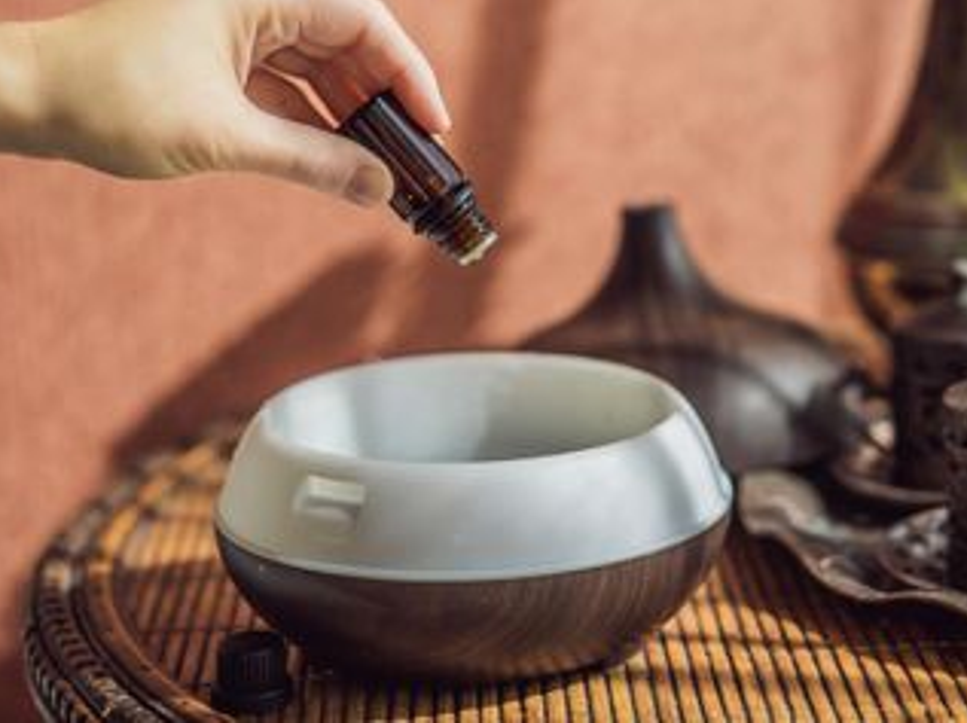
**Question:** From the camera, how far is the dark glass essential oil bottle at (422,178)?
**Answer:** The depth is 903 mm.

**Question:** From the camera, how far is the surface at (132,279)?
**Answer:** The depth is 1211 mm.

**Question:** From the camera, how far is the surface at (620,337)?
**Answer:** The depth is 1109 mm.

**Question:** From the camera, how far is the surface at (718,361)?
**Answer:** The depth is 1090 mm.

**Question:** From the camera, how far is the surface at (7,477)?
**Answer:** The depth is 1191 mm.

